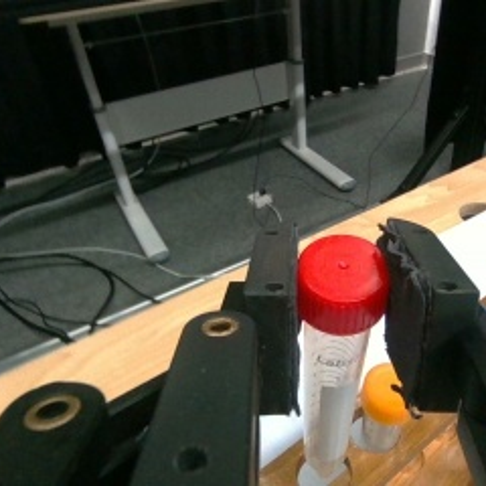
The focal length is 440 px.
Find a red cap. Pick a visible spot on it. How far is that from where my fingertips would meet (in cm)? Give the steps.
Where the fingertips would meet: pixel (336, 272), depth ≈ 11.4 cm
Red cap: pixel (343, 290), depth ≈ 8.9 cm
Ahead = object depth - fingertip depth = 8.9 - 11.4 = -2.5 cm
Right of the fingertips ≈ -0.1 cm
Down from the fingertips ≈ 0.2 cm
Distance = sqrt(ahead^2 + right^2 + down^2) = sqrt((-2.5)^2 + (-0.1)^2 + 0.2^2) = 2.5 cm
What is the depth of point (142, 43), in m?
1.655
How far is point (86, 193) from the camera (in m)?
1.792
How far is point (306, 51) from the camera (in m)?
2.208
